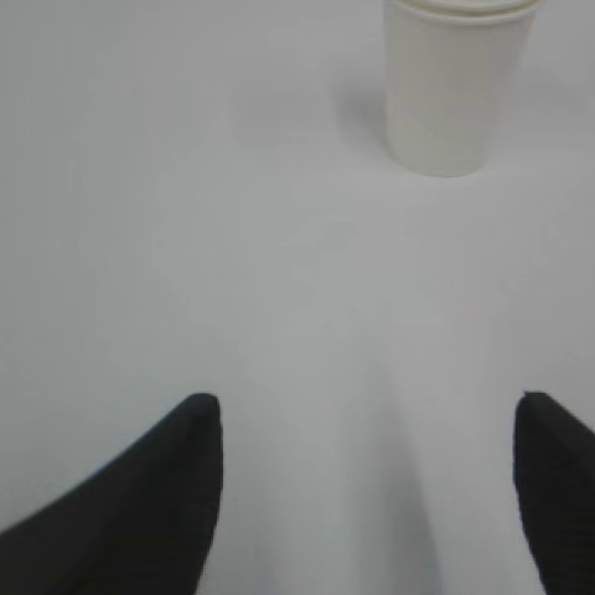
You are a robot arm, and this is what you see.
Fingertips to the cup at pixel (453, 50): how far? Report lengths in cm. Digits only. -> 18.1
